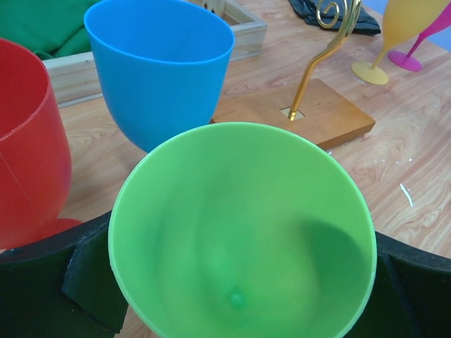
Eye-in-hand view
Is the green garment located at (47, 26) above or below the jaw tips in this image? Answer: above
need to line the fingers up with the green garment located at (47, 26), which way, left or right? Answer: left
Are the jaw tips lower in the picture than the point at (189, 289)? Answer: no
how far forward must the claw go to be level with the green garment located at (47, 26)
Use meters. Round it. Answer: 0.26
